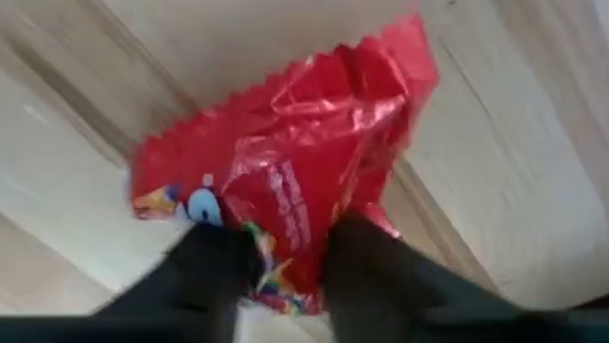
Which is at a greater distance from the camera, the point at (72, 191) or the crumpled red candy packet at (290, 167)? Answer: The point at (72, 191)
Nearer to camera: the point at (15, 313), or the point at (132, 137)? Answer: The point at (132, 137)
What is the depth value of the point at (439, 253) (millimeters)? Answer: 134 millimeters
